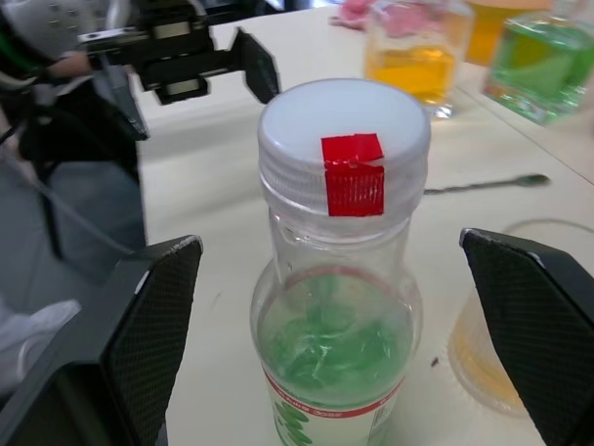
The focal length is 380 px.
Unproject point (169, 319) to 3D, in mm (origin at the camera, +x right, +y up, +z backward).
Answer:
(-26, -20, -79)

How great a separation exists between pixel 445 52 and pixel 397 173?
36.4 centimetres

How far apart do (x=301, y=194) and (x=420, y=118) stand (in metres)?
0.030

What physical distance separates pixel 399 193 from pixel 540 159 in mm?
374

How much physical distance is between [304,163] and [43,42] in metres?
0.318

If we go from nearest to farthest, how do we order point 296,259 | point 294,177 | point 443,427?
1. point 294,177
2. point 296,259
3. point 443,427

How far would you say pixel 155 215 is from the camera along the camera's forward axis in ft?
1.094

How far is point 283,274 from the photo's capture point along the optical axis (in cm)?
11.4

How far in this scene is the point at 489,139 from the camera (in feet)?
1.325

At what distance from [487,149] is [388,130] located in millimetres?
366

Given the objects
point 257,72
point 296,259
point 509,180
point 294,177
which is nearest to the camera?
point 294,177

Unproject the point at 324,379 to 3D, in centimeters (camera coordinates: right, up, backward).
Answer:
(0.9, -5.2, -12.9)

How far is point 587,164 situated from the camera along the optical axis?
366 millimetres

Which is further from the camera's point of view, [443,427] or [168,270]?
[443,427]

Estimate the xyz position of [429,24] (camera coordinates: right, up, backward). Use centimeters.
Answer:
(12.7, 18.9, -36.1)

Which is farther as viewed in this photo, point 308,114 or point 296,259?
point 296,259

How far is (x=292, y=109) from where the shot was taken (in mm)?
82

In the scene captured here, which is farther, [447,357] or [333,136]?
[447,357]

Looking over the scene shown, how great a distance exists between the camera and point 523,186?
0.349 meters

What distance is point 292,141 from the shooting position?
7.6 centimetres

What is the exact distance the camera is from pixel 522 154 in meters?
0.383

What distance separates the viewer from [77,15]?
0.279 metres

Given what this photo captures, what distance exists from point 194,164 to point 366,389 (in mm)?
307
